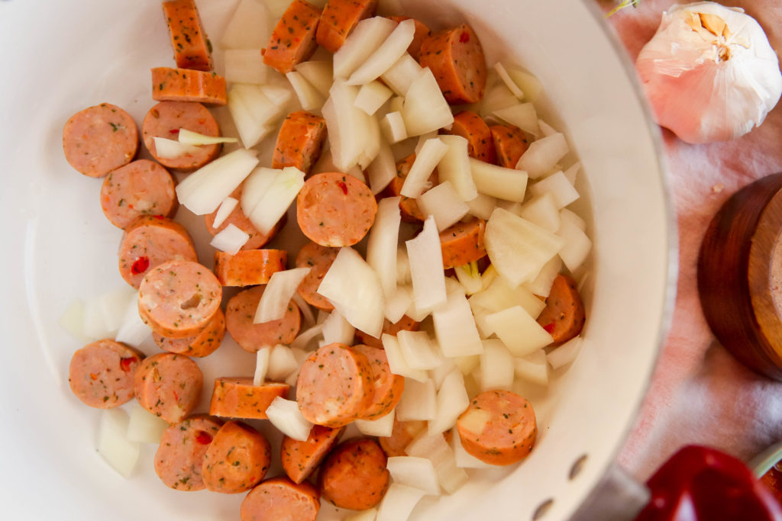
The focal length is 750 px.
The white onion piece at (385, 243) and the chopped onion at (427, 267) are 1.6 centimeters apart.
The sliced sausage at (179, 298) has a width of 2.8 centimeters.
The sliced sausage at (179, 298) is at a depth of 24.4 centimeters.
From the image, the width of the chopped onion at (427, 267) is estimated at 1.0 centimeters.
